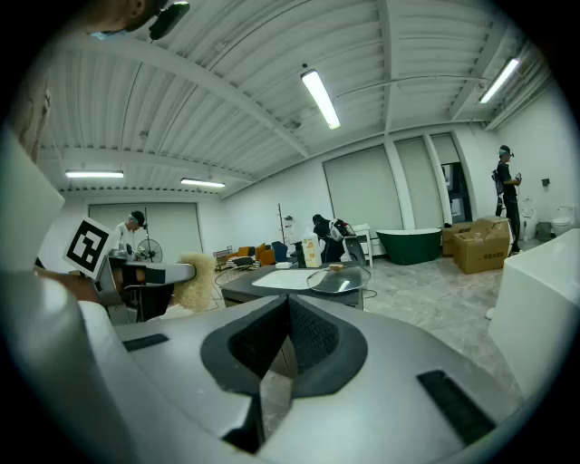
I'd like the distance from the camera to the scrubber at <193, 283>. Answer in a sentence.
Its depth is about 0.6 ft.
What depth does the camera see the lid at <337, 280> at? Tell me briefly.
Approximately 2.0 ft.
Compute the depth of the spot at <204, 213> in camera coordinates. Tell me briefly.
Maybe 15.5 ft.
